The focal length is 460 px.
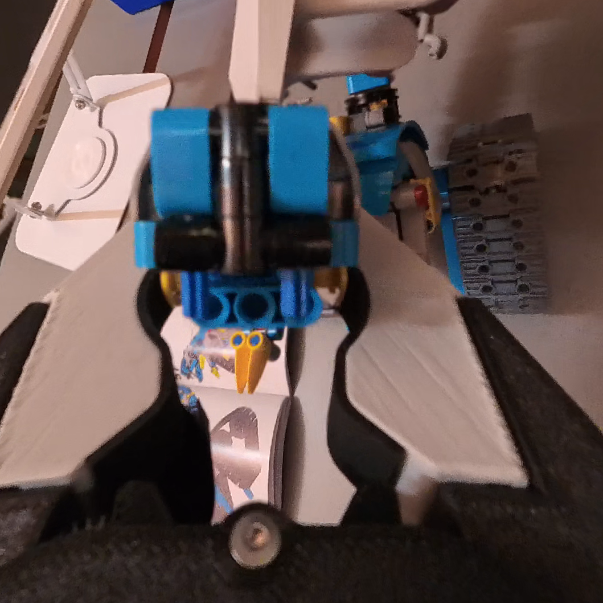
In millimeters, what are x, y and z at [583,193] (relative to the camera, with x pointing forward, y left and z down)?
(270, -159, -65)

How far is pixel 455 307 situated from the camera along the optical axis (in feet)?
0.309

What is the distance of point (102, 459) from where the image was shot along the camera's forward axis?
0.213 ft

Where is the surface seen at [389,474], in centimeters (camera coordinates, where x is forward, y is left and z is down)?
(7.4, -1.2, 2.5)

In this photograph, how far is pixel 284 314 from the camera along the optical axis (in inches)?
3.19

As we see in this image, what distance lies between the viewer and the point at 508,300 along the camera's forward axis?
9.60 inches

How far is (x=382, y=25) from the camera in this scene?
15.1 centimetres

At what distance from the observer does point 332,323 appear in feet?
1.051

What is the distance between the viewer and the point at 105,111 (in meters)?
0.477

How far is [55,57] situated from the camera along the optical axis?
31.1 centimetres

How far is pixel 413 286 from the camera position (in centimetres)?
9.9
